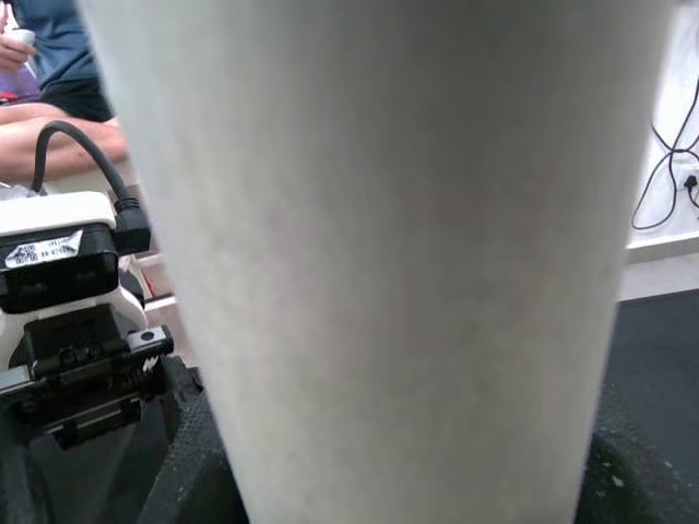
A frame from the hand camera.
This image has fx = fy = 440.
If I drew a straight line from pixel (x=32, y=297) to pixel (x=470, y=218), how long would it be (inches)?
6.9
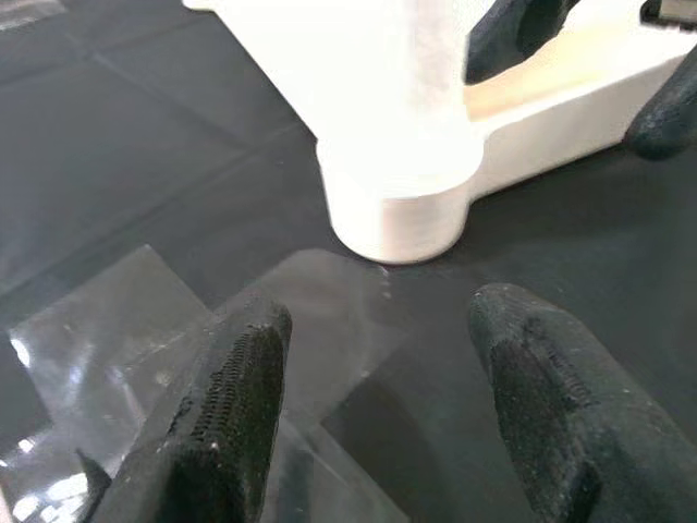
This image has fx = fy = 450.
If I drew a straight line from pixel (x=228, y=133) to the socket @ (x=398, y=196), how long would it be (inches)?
5.4
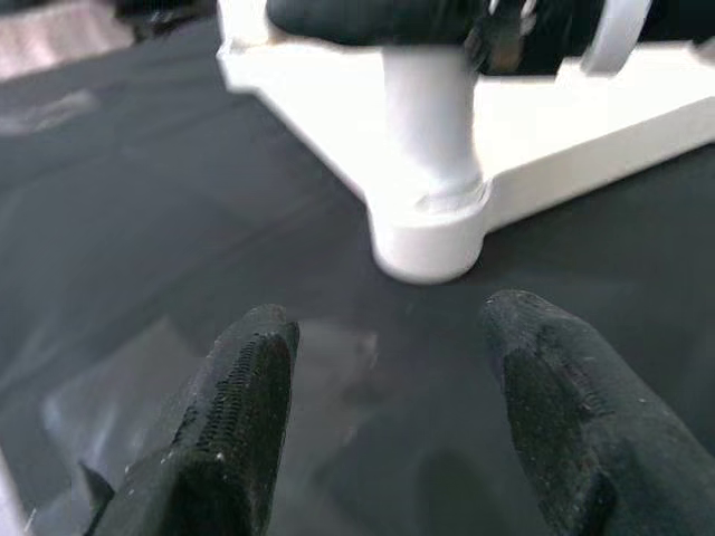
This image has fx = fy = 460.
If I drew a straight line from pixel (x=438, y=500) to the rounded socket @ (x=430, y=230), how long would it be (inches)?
4.2
